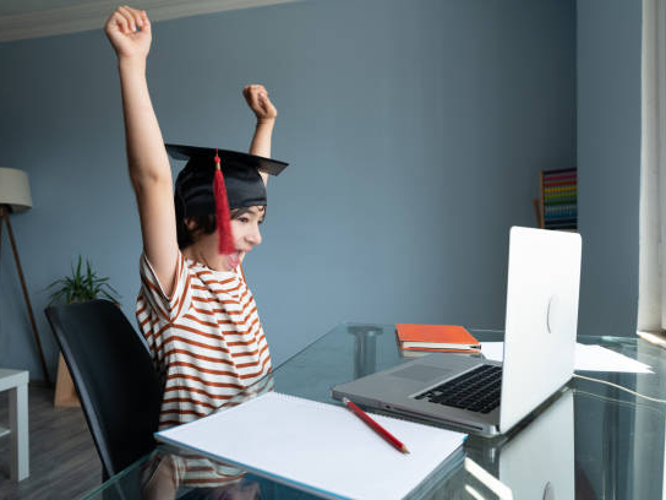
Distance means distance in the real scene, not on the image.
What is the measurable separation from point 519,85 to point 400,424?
2.59 meters

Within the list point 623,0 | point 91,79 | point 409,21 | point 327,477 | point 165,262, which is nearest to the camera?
point 327,477

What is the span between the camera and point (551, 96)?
8.80 feet

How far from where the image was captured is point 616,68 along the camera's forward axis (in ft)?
5.44

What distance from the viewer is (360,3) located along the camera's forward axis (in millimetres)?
3013

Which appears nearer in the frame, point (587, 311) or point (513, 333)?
point (513, 333)

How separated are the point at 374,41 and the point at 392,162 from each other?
2.52 feet

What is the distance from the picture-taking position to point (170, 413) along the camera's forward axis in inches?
36.9

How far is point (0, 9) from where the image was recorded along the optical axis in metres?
3.45

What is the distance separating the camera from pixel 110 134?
11.5ft

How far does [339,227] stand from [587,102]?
1.52 metres

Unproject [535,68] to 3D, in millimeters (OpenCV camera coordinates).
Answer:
(1131, -1017, 2705)

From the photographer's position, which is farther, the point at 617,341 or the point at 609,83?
the point at 609,83

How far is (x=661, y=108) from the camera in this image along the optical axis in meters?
1.40

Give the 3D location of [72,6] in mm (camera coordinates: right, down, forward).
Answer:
(-1882, -1758, 3394)

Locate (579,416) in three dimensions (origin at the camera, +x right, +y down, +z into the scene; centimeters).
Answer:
(37, 25, 73)

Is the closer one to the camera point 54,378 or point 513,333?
point 513,333

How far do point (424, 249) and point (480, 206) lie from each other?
0.41 meters

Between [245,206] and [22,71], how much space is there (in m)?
3.68

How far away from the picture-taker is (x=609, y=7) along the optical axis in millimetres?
1760

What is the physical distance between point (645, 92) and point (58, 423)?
330 centimetres

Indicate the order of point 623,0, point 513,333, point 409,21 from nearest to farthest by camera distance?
point 513,333, point 623,0, point 409,21

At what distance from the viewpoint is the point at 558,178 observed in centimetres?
246
